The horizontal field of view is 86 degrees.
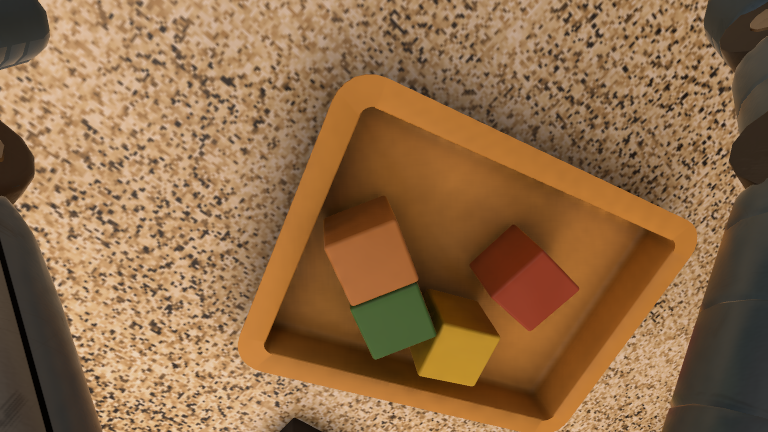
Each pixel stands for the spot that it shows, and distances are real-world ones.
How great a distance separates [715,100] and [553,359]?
0.676 ft

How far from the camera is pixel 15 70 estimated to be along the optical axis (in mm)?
199

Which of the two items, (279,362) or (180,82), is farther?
(279,362)

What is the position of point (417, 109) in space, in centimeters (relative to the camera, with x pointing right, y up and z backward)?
(1.6, 5.2, -20.4)

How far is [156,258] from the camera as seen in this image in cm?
24.4

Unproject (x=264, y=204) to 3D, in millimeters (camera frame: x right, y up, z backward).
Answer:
(-70, 7, -241)

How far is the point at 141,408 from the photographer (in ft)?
0.928

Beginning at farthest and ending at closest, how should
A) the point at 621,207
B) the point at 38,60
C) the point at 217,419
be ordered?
the point at 217,419, the point at 621,207, the point at 38,60

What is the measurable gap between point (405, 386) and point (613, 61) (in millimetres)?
236

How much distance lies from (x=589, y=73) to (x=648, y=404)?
29.4 cm

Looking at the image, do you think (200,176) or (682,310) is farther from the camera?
(682,310)

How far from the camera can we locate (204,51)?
20.7 cm

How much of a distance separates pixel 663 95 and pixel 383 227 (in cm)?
19.3

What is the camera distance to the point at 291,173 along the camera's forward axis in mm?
237

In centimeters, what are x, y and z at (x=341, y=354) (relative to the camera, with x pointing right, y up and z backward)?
(-2.8, -9.1, -27.1)

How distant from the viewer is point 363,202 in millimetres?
247

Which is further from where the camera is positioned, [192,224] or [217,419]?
[217,419]

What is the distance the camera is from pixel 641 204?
0.244 m

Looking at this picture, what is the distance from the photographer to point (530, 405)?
0.311 m

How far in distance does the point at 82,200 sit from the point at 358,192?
151 mm

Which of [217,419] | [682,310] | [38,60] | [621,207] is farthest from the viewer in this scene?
[682,310]

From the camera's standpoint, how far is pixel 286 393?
296mm
